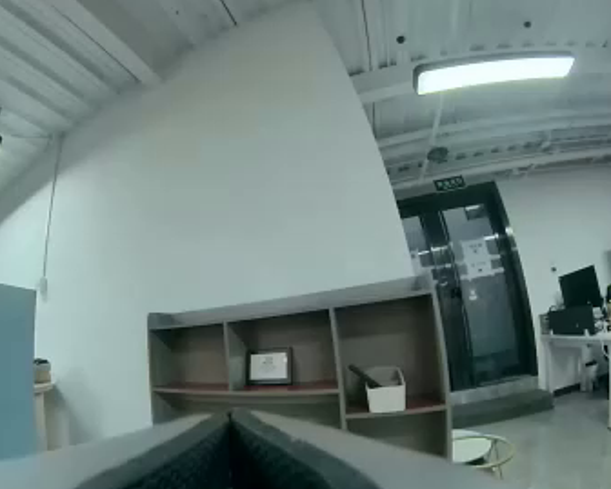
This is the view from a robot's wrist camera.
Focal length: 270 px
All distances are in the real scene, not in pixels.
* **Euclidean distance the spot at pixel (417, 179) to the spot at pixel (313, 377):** 280.2 centimetres
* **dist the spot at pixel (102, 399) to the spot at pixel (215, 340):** 68.5 centimetres
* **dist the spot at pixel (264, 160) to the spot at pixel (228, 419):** 101.1 centimetres
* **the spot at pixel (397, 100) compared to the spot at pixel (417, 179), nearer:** the spot at pixel (397, 100)
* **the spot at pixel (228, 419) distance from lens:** 9.1 centimetres
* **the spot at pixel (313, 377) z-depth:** 76.2 centimetres
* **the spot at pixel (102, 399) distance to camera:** 87.5 centimetres
